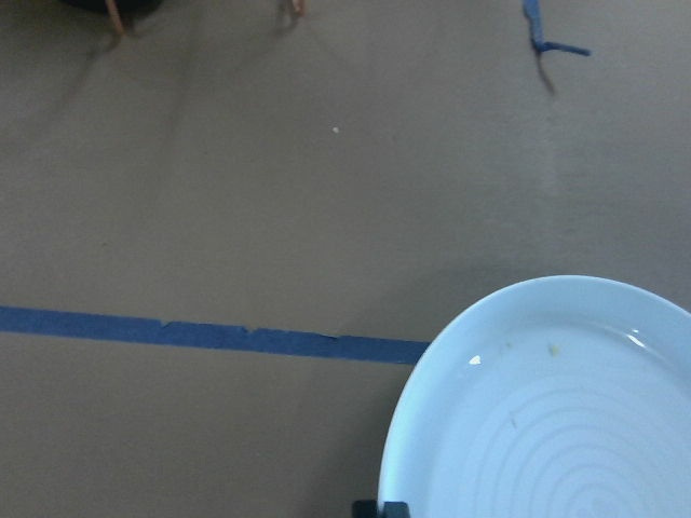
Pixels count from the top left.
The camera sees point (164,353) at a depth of 19.1 centimeters.
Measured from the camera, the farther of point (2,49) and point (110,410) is point (2,49).
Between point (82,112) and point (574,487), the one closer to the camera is point (574,487).
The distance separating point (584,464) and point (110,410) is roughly 17.6 centimeters.
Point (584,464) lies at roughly 18.8 centimeters from the camera.
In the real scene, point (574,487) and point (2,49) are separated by 30.6 centimeters, point to point.
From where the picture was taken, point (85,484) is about 17.1 centimeters away.
